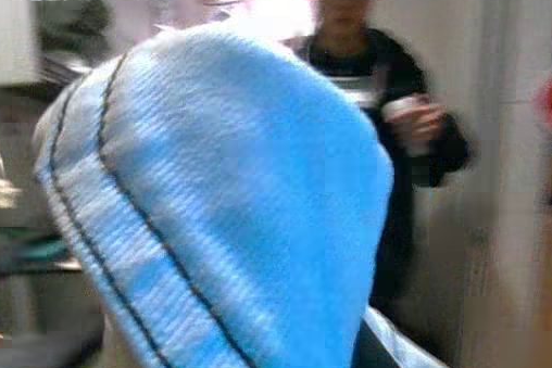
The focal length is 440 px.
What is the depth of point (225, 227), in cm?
6.0
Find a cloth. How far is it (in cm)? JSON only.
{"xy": [216, 190], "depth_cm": 6.1}
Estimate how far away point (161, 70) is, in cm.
6.6
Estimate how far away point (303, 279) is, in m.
0.06
